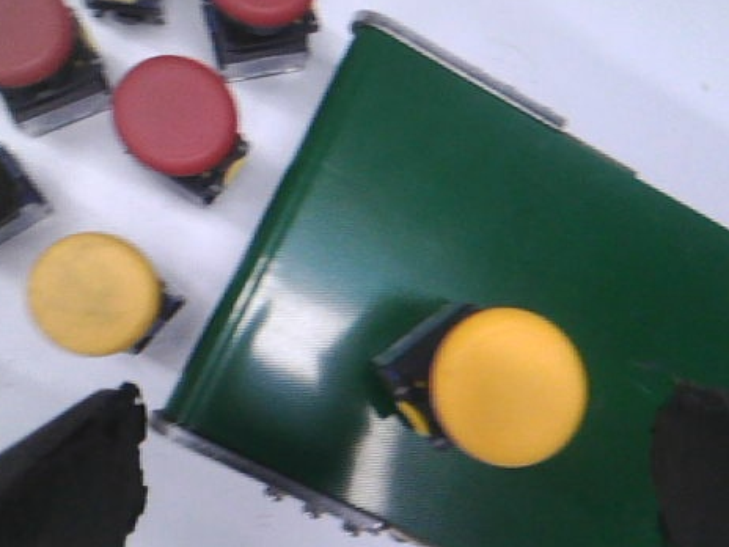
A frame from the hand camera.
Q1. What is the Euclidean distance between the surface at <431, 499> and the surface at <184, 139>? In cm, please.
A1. Roughly 14.1cm in a straight line.

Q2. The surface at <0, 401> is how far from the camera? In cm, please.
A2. About 30.3cm from the camera.

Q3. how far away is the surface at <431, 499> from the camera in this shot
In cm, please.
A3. 25.6cm from the camera.

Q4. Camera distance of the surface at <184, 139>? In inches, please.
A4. Close to 9.6in.

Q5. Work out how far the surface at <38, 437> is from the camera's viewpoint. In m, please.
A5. Its depth is about 0.090m.

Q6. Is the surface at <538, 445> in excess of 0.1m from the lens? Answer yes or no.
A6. yes

